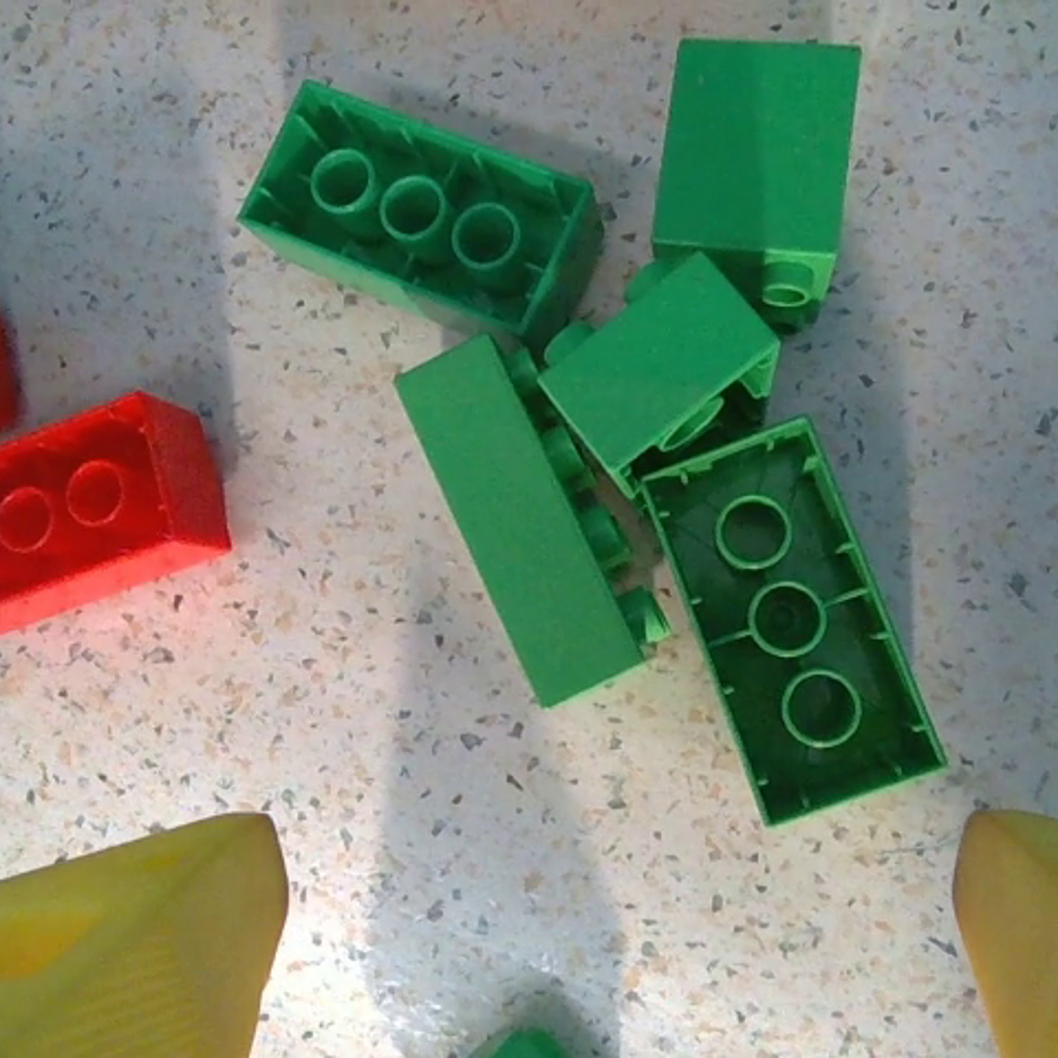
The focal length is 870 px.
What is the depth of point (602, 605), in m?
0.141
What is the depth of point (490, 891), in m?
0.170
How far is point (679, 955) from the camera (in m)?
0.164
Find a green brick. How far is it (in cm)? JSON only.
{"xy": [825, 706], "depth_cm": 14.9}
